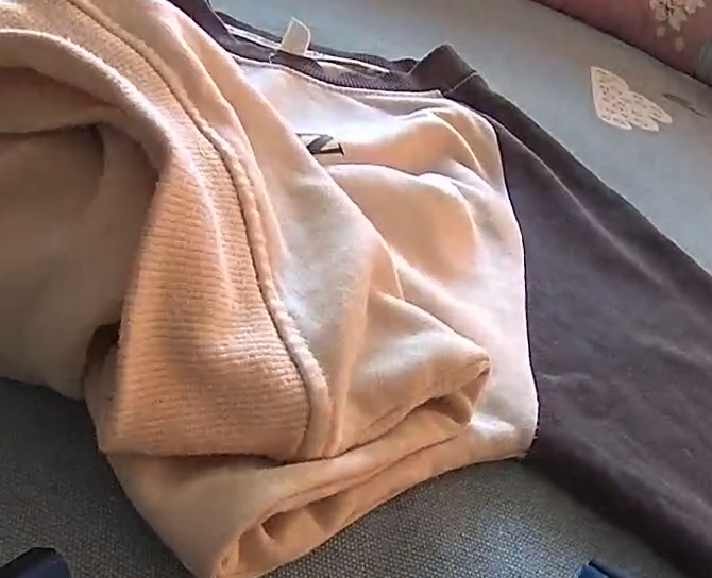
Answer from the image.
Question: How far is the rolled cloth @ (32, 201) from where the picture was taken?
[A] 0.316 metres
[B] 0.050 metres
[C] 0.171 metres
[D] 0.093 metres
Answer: C

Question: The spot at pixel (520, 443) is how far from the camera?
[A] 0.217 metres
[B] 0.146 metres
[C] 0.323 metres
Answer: A

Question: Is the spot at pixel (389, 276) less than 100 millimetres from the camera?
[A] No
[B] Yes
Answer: A

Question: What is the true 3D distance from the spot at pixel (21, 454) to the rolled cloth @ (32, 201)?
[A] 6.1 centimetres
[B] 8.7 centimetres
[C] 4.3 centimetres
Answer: A

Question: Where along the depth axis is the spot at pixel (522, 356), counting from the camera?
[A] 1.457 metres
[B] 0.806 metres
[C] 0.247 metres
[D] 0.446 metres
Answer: C

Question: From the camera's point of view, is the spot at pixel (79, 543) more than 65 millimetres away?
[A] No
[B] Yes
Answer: B

